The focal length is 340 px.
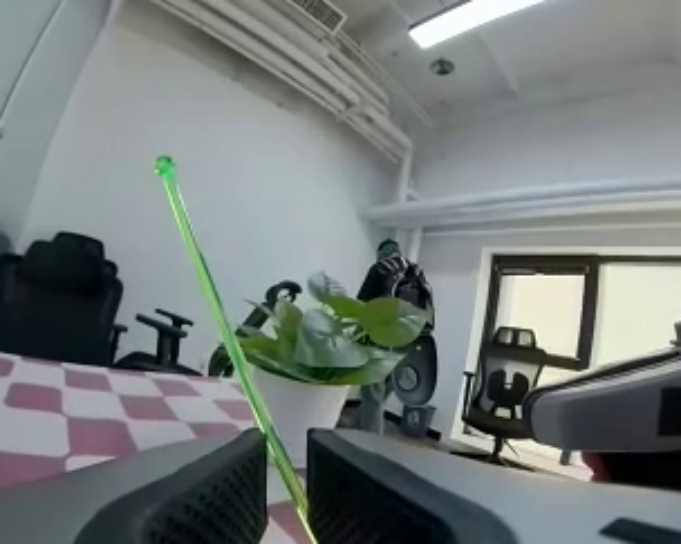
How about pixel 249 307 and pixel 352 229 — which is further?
pixel 352 229

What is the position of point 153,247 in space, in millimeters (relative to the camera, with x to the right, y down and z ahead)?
(-1213, -160, 1986)

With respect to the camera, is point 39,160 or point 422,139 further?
point 422,139

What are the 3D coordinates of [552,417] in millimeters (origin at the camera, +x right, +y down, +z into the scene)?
(91, 61, 129)

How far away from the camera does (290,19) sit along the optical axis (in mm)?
2005

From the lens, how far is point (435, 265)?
3343 mm

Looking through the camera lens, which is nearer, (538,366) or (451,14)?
(451,14)

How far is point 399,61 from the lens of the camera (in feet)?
9.338

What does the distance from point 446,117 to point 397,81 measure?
655 mm

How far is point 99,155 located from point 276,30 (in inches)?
58.66

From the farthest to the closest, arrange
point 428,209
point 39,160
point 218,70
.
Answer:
1. point 428,209
2. point 218,70
3. point 39,160

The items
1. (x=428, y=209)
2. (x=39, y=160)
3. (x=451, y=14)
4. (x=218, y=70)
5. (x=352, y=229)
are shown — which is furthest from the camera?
(x=352, y=229)

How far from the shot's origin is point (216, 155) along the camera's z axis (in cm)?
230.1

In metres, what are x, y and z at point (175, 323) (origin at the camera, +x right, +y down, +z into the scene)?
(-0.944, 0.305, 1.792)

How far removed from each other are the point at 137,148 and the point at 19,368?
202.2cm

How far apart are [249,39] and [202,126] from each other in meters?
0.722

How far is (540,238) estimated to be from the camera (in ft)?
9.201

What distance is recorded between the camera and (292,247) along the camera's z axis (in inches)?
110.67

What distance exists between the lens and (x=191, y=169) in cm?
216.5

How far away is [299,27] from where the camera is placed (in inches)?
81.35

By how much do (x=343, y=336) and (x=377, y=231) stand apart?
3429 mm

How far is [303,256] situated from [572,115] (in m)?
2.634

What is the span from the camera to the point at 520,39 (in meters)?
2.292
